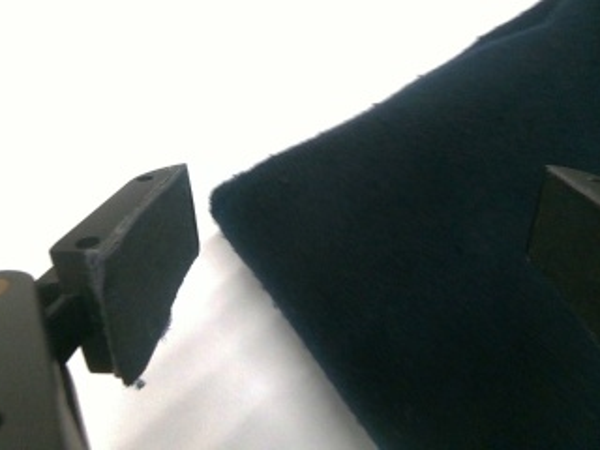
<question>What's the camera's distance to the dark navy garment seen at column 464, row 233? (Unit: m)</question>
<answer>0.141</answer>
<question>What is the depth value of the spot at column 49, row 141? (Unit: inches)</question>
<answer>6.4</answer>
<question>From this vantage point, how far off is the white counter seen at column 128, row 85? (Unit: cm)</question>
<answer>17.4</answer>
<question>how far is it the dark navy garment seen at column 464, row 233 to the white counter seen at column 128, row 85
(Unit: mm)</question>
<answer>147</answer>
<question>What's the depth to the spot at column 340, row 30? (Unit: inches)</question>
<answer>7.5</answer>
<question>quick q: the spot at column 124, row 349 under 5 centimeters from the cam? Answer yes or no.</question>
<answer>No.</answer>
